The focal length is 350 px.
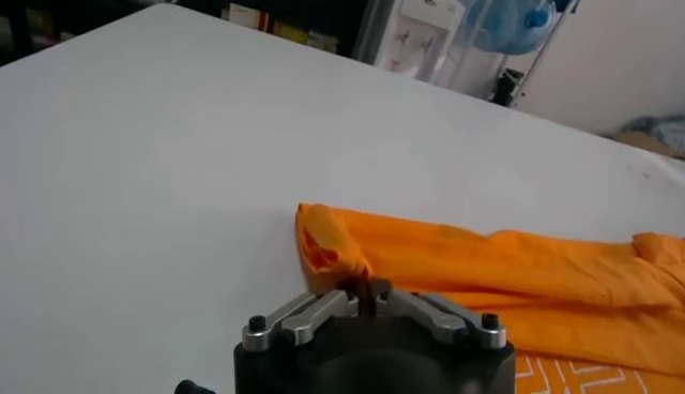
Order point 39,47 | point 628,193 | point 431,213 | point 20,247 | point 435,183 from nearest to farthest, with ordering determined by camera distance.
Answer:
point 20,247
point 431,213
point 435,183
point 628,193
point 39,47

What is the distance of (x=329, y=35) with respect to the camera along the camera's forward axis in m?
1.736

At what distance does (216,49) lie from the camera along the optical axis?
1.583ft

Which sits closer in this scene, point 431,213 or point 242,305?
point 242,305

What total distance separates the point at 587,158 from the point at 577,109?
1.873m

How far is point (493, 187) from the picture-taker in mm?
401

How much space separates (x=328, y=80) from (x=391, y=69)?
1165 mm

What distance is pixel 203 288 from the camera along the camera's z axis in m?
0.198

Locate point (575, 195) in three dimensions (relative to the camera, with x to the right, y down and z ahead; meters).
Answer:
(0.297, -0.006, 0.452)

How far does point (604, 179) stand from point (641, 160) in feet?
0.795

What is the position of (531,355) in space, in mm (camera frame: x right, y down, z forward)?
(134, 112, 251)

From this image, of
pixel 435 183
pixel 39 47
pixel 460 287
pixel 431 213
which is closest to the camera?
pixel 460 287

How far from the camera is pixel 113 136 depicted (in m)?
0.277

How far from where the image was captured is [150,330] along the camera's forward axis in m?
0.172

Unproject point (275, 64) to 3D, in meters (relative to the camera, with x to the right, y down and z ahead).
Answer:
(-0.100, -0.193, 0.500)

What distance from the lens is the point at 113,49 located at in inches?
15.53

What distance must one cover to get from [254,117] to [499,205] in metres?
0.276

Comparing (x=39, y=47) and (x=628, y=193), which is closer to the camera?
(x=628, y=193)

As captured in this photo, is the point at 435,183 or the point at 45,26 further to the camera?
the point at 45,26

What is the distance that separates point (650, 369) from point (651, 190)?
0.426m

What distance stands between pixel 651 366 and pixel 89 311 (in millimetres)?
371

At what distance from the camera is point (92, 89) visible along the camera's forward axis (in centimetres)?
32.0

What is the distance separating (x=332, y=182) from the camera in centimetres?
31.7
